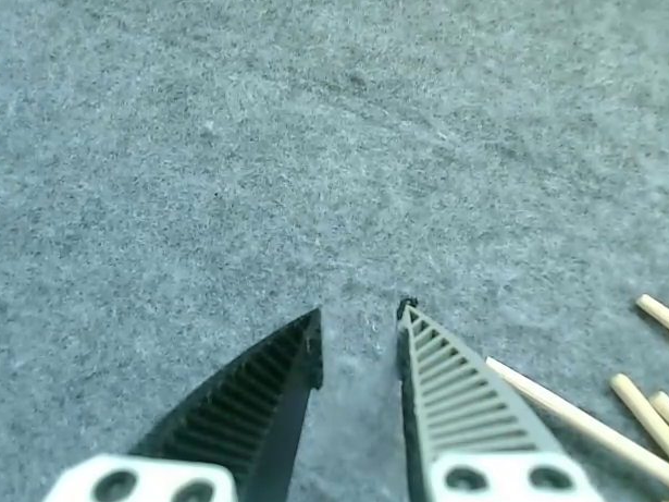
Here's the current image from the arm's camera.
Question: I'd like the distance from the camera to the surface at <133, 87>.
A. 37.2 cm
B. 19.7 cm
C. 10.5 cm
Answer: B.

Question: How far away does the surface at <339, 408> sit from the point where this was shot?
A. 15.8 cm
B. 29.3 cm
Answer: A.

Question: Estimate the camera's range to the surface at <217, 14>.
A. 41.3 cm
B. 20.1 cm
C. 9.7 cm
D. 85.1 cm
Answer: B.

